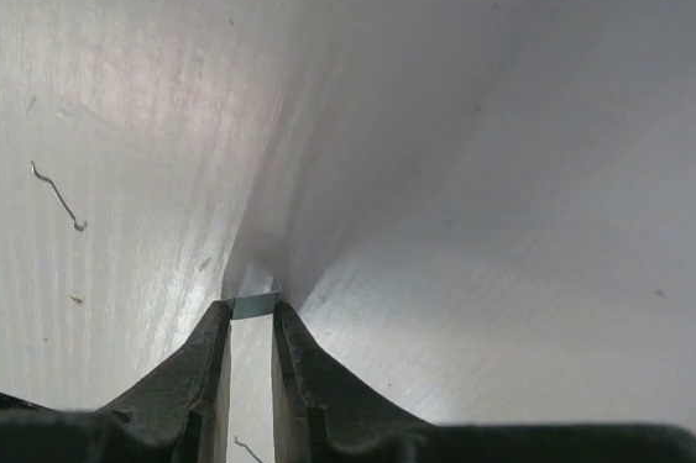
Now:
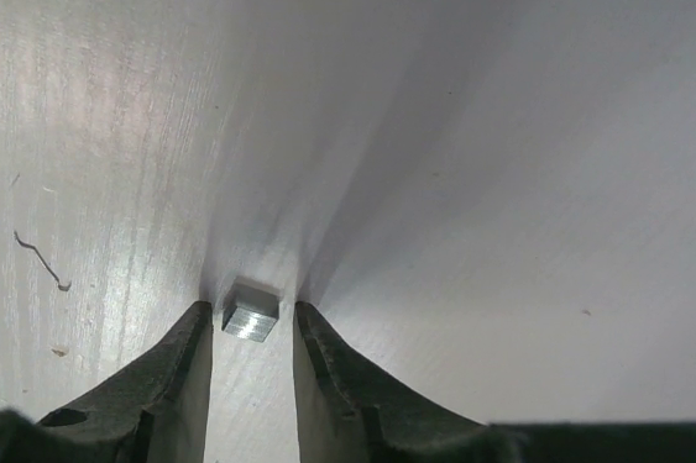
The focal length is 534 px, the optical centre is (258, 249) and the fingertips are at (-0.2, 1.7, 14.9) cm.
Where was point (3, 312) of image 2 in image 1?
[22, 252]
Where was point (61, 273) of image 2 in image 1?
[77, 211]
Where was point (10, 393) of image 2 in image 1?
[31, 340]
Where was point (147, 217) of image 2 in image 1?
[163, 154]
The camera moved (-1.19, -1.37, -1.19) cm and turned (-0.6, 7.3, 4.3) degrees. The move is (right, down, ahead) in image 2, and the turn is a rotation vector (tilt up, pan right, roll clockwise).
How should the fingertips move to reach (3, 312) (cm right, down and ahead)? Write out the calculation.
Same point in image 1: (22, 252)
Lens distortion: small
Corrected for the turn = (22, 252) rotated by (0.6, -7.3, -4.3) degrees = (-64, 268)
Parallax in x = -64 - 3 = -67 px
Pixels from centre = -64 - 258 = -322 px
Depth = (focal length × move right - pixels from centre × move ahead) / parallax = (534 × (-1.19) - (-322) × (-1.19)) / (-67) = (-635.46 - 383.18) / (-67) = -1018.64 / (-67) = 15.2 cm
Right of the camera = (x - centre x) × depth / focal length = (3 - 258) × 15.2 / 534 = -7.3 cm
Down from the camera = (y - centre y) × depth / focal length = (312 - 249) × 15.2 / 534 = 1.8 cm
From the fingertips = (right, down, depth) - fingertips = (-7.3, 1.8, 15.2) - (-0.2, 1.7, 14.9) = (-7.1, 0.1, 0.3) cm
Between the fingers? no
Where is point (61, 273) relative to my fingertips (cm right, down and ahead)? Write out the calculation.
Same point in image 1: (77, 211)
Lens distortion: small
Corrected for the turn = (77, 211) rotated by (0.6, -7.3, -4.3) degrees = (-6, 220)
Parallax in x = -6 - 61 = -67 px
Pixels from centre = -6 - 258 = -264 px
Depth = (focal length × move right - pixels from centre × move ahead) / parallax = (534 × (-1.19) - (-264) × (-1.19)) / (-67) = (-635.46 - 314.16) / (-67) = -949.62 / (-67) = 14.2 cm
Right of the camera = (x - centre x) × depth / focal length = (61 - 258) × 14.2 / 534 = -5.2 cm
Down from the camera = (y - centre y) × depth / focal length = (273 - 249) × 14.2 / 534 = 0.6 cm
From the fingertips = (right, down, depth) - fingertips = (-5.2, 0.6, 14.2) - (-0.2, 1.7, 14.9) = (-5.0, -1.1, -0.7) cm
Between the fingers? no
